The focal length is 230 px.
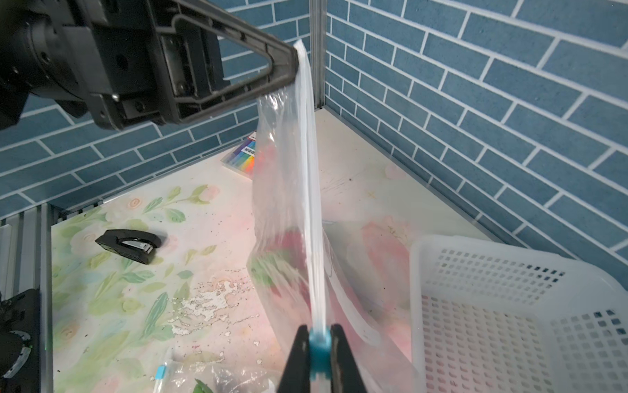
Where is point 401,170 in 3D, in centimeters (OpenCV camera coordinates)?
(21.4, -5.9, 57.3)

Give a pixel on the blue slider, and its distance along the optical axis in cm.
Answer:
(319, 347), 8.2 cm

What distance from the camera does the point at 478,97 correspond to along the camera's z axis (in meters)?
0.404

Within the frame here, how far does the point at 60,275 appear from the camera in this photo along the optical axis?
413 millimetres

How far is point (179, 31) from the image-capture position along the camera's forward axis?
11.7 cm

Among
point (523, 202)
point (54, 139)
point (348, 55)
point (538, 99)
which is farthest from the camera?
point (348, 55)

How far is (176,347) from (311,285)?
37.9 cm

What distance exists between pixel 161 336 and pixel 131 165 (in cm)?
39.9

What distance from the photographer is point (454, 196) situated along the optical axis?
529 mm

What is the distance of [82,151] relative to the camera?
0.492 meters

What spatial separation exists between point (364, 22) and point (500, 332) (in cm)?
60.9

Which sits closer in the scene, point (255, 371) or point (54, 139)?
point (255, 371)

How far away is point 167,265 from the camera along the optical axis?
42.4 cm

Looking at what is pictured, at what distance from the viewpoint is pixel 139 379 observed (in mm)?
324

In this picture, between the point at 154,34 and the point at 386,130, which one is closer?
the point at 154,34

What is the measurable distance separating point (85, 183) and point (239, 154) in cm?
34.3

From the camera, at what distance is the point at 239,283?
0.406 metres

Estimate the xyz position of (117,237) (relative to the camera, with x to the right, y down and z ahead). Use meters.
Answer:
(-0.360, 0.070, 0.426)
